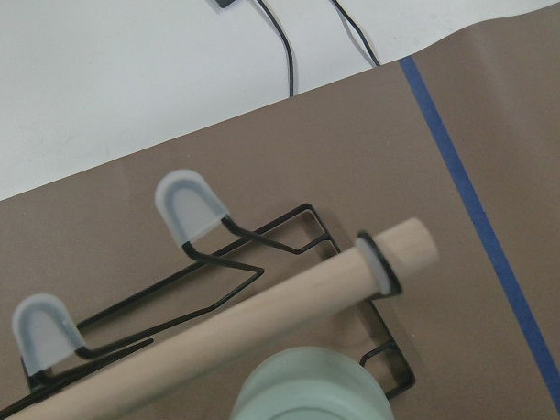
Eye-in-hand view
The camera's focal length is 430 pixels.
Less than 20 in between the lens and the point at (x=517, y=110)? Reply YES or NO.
YES.
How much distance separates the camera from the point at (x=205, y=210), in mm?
It's 146 mm away.
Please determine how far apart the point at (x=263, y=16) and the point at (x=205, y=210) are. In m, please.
It's about 0.389 m.
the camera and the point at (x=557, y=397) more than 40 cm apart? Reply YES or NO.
NO.
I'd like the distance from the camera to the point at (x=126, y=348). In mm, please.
293 mm, roughly.
